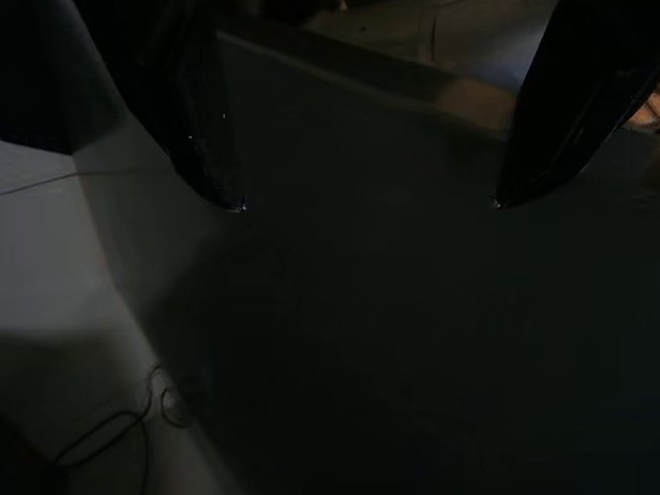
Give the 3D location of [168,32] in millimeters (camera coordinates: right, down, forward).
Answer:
(-26, -34, 67)

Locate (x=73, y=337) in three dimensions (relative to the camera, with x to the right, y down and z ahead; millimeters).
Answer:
(-553, 195, 893)

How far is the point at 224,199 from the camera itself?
0.099 metres

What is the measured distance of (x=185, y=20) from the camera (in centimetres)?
6.9

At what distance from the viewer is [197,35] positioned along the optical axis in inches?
2.89

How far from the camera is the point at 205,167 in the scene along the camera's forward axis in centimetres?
8.7

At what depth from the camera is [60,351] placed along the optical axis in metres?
0.872

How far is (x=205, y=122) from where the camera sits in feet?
0.269

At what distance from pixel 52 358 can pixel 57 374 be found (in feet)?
0.117

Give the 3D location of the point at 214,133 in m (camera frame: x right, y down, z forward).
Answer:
(-0.024, -0.024, 0.088)

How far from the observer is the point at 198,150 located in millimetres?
82

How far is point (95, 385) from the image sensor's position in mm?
849

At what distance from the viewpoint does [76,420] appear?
2.670 feet
